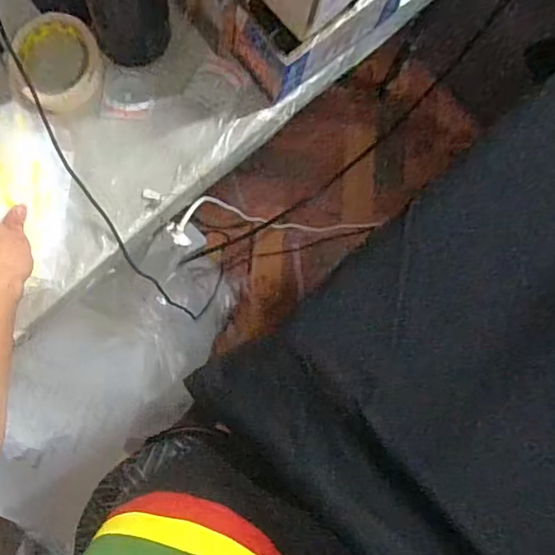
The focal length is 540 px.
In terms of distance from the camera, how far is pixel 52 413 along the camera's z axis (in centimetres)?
82.0

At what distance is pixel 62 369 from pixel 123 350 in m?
0.115

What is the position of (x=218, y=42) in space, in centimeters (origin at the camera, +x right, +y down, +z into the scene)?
(-7.1, -23.9, 61.7)

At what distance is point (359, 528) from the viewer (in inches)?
17.28

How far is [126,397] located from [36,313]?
302mm

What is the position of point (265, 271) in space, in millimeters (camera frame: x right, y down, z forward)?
(-42, -2, 1373)

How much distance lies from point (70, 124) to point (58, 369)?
42.5 cm

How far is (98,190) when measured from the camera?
1.900 ft

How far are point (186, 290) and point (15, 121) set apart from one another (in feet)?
1.158

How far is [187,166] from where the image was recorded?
595 mm

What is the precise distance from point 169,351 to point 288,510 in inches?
17.93

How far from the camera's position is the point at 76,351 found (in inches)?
33.22

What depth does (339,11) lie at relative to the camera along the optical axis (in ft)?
1.796

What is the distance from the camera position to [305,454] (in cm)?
45.0

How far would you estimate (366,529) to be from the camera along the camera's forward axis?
0.439 meters

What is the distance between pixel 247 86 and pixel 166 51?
9.6 cm

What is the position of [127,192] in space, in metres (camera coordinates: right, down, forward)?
(-0.165, -0.087, 0.584)

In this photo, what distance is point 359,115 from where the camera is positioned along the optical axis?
4.710 feet
